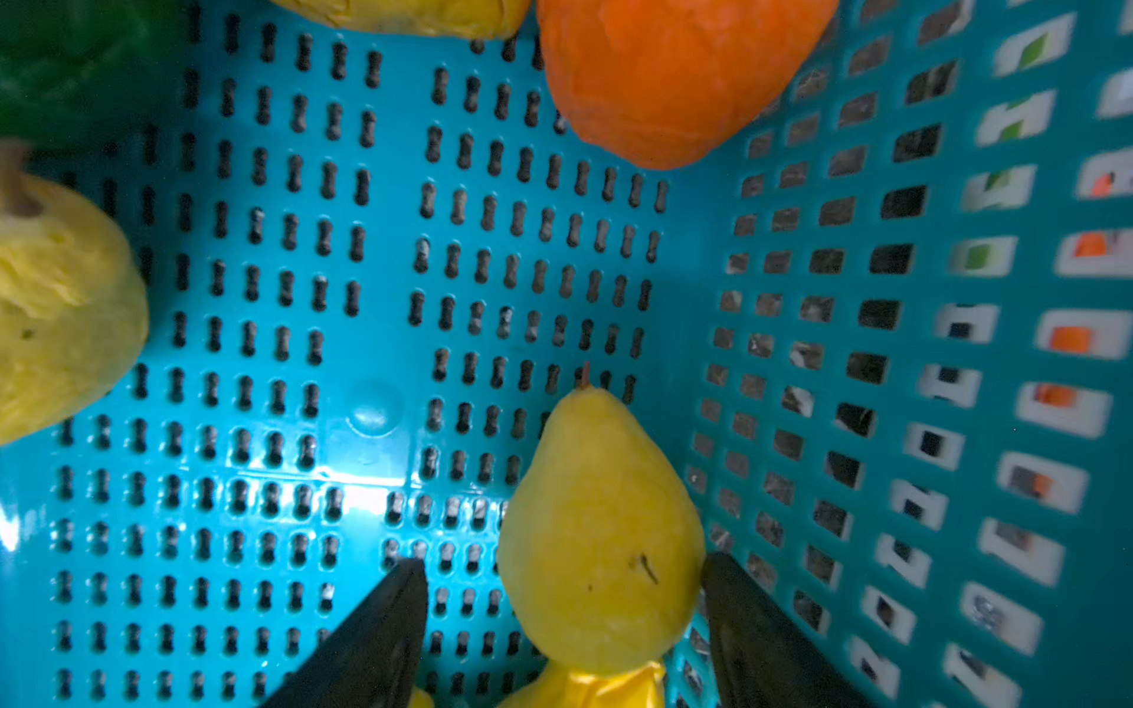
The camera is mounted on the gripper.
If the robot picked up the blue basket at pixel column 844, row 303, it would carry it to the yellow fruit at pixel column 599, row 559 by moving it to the left in the frame.
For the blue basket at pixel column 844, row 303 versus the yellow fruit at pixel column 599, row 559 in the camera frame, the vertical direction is up.
